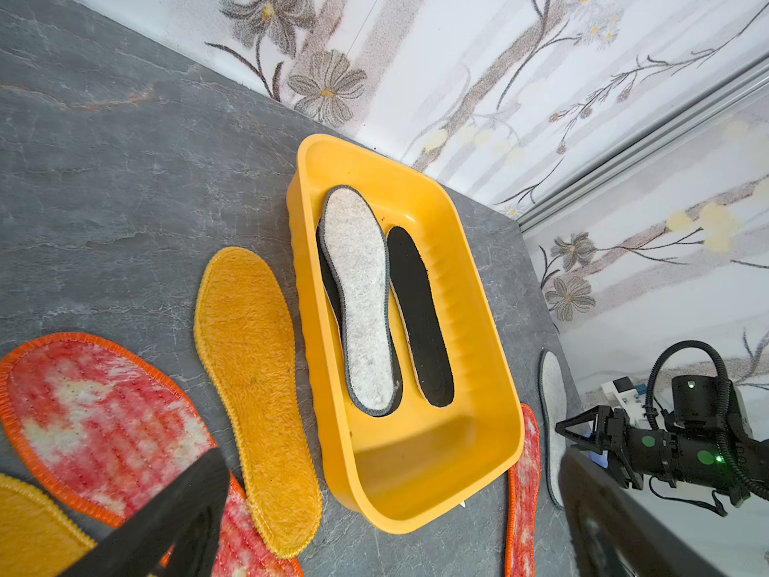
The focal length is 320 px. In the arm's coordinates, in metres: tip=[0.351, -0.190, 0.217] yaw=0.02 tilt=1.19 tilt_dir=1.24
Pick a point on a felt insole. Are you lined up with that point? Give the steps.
Felt insole: at (242, 323)
Where the gripper would land, going straight down: (211, 494)
Offset right in the picture ≈ -0.010 m (measured in the arm's xy plane; from this camera angle, the point appears right of the landing spot)
Offset up in the picture ≈ 0.116 m
Picture right, in the arm's axes = (cos(yaw), sin(yaw)) = (cos(0.02), sin(0.02)) = (1.000, 0.020)
Picture up, in the arm's axes = (-sin(yaw), cos(yaw)) = (-0.020, 1.000)
Move = offset right * picture right + offset up * picture up = -0.010 * (1.000, 0.020) + 0.116 * (-0.020, 1.000) = (-0.012, 0.116) m
New position = tip + move = (0.351, -0.190) + (-0.012, 0.116) = (0.339, -0.074) m
Distance to move = sqrt((-0.012)^2 + 0.116^2) = 0.117 m
Lined up (within 0.02 m)? 0.117 >= 0.02, so no
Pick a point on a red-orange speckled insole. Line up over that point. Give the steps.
Red-orange speckled insole: at (105, 427)
Where the gripper would land, going straight down: (211, 494)
Offset right in the picture ≈ -0.069 m
Offset up in the picture ≈ 0.031 m
Picture right, in the arm's axes = (cos(yaw), sin(yaw)) = (cos(0.02), sin(0.02)) = (1.000, 0.020)
Picture up, in the arm's axes = (-sin(yaw), cos(yaw)) = (-0.020, 1.000)
Move = offset right * picture right + offset up * picture up = -0.069 * (1.000, 0.020) + 0.031 * (-0.020, 1.000) = (-0.070, 0.030) m
New position = tip + move = (0.351, -0.190) + (-0.070, 0.030) = (0.281, -0.160) m
Distance to move = sqrt((-0.070)^2 + 0.030^2) = 0.076 m
Lined up before moving (within 0.02 m)? 0.076 >= 0.02, so no
